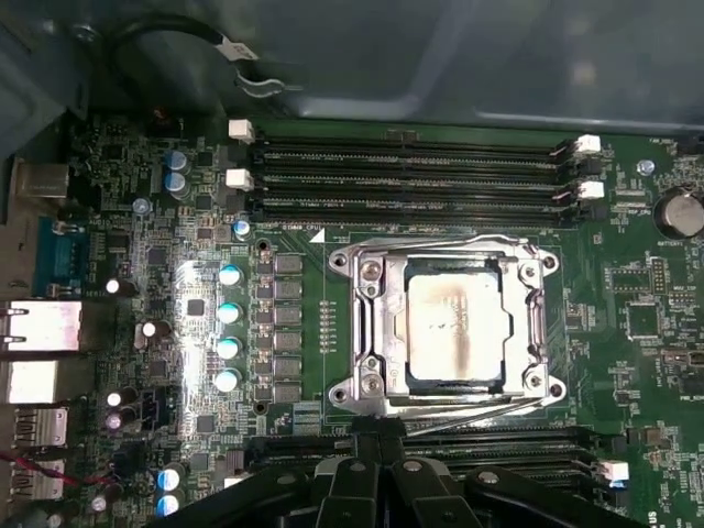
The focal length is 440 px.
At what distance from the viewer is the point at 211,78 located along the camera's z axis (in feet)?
0.54

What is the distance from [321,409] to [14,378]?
0.356 ft

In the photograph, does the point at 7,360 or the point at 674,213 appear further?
the point at 674,213

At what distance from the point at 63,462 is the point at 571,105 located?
0.24 m

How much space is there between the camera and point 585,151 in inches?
7.45

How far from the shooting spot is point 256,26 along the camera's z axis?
0.14 m

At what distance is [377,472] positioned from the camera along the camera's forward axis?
0.11 m

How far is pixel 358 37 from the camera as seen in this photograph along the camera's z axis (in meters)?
0.14

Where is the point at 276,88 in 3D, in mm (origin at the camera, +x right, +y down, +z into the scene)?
(-30, -73, 174)

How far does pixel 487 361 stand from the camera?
182 mm

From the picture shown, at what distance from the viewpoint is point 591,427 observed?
192 millimetres

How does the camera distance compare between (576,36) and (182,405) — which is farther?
(182,405)

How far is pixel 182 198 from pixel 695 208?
9.25 inches

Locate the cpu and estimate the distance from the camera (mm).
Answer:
[453,323], 182 mm

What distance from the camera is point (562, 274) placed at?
0.651ft

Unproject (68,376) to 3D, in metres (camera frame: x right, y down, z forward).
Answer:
(-0.100, 0.038, 0.152)

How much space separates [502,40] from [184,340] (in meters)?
0.16
